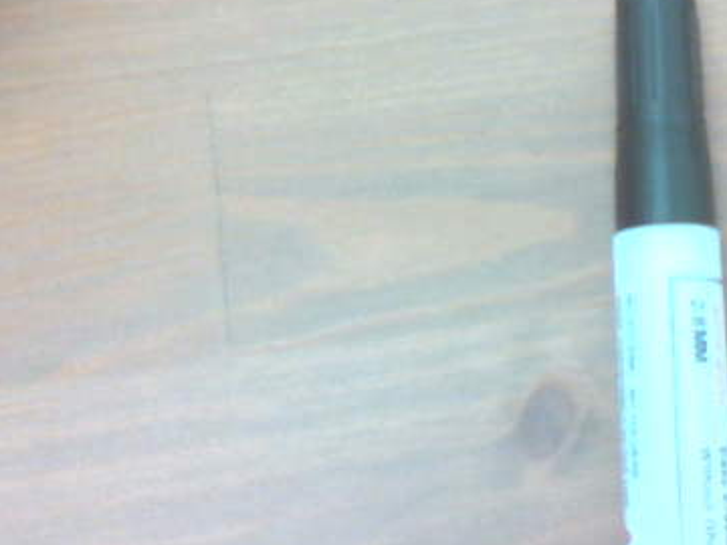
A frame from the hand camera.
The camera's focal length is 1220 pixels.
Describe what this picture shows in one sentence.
A marker with a white body and a dark cap lies along the right side of a pale wooden surface with visible grain and a dark knot.
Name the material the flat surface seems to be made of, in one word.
Wood
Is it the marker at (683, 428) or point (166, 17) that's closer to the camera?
The marker at (683, 428).
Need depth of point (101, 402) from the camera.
19.6 cm.
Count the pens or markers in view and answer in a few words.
Just one
